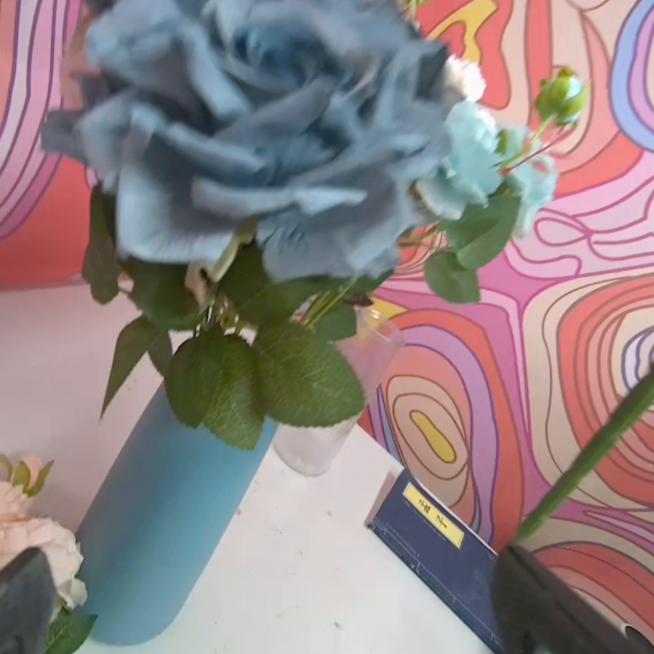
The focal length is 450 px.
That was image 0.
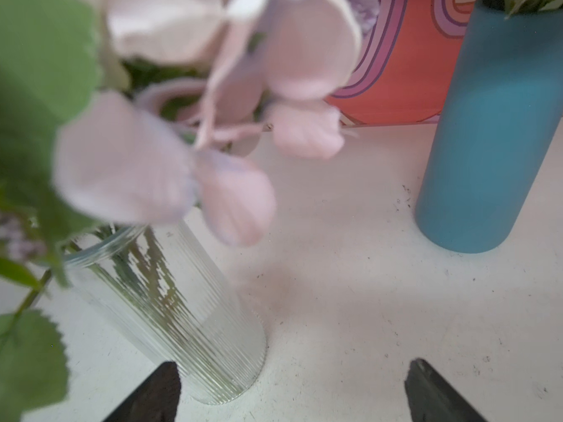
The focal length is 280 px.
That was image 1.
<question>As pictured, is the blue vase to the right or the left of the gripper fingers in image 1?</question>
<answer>right</answer>
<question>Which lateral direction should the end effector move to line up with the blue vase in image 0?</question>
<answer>left</answer>
